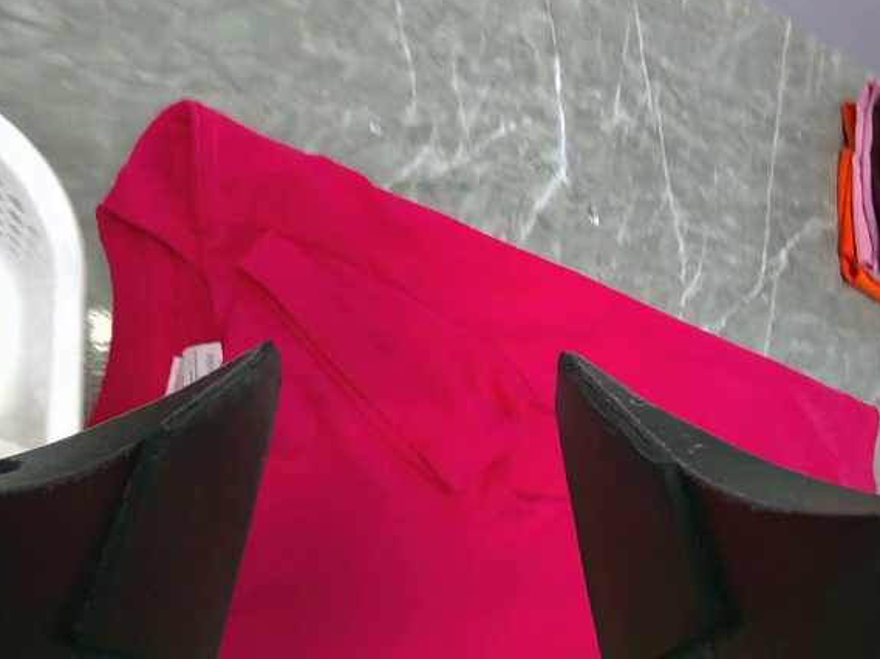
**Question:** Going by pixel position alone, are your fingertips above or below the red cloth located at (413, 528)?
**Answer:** above

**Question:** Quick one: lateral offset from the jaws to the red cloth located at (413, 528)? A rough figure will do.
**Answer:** left by 1 cm

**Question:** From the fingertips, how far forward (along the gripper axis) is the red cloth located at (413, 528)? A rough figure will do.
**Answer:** roughly 3 cm

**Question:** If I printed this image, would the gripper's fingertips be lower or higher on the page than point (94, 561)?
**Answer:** higher

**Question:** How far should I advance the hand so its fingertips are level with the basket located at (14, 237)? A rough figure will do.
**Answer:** roughly 8 cm

